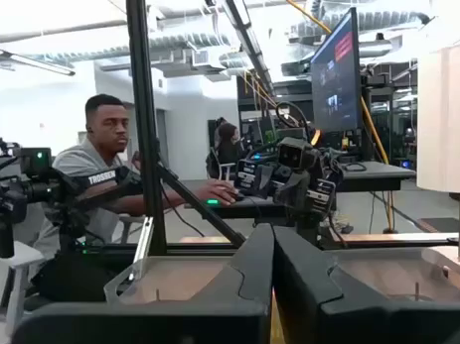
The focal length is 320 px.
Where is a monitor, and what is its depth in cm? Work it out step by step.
Location: (336, 79)
Edge pixels: (333, 29), (337, 130)
Span in pixels = sqrt((337 - 333)^2 + (130 - 29)^2) = 101 px
Physical span ≈ 36.2 cm
Distance from the camera = focal length * physical span / span in pixels = 320 * 36.2 / 101 = 114.7 cm
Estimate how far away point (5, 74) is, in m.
4.91
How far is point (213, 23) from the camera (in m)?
4.17
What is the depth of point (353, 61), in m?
1.01
